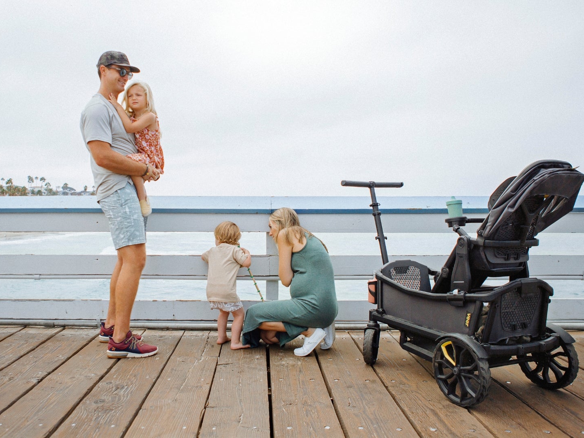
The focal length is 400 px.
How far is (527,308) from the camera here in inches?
73.4

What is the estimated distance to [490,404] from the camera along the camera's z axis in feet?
6.04

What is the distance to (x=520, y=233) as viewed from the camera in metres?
1.81

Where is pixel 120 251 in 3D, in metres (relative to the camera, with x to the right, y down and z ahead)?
(-1.04, 0.20, 2.31)

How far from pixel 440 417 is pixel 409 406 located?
13cm

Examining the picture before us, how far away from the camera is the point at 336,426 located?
156cm

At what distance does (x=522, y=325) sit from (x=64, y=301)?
9.41 feet

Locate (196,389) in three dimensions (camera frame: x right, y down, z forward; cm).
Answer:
(-46, 82, 187)

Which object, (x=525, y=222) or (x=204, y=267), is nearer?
(x=525, y=222)

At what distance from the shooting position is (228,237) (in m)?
2.62

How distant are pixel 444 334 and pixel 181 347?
156cm

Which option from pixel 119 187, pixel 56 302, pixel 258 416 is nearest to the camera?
pixel 258 416

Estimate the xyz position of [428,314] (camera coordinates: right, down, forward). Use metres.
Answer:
(0.66, 0.47, 2.00)

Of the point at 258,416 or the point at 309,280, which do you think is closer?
the point at 258,416

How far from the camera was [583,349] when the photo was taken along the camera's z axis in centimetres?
273

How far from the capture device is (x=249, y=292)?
5.68 meters

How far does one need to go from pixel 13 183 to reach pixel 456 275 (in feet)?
249

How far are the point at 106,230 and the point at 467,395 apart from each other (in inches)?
96.1

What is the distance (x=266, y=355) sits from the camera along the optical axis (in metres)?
2.41

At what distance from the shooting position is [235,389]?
1.88m

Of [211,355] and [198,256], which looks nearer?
[211,355]

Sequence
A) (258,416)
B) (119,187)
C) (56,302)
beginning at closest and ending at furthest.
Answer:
(258,416) → (119,187) → (56,302)

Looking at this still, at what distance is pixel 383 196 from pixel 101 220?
7.08ft
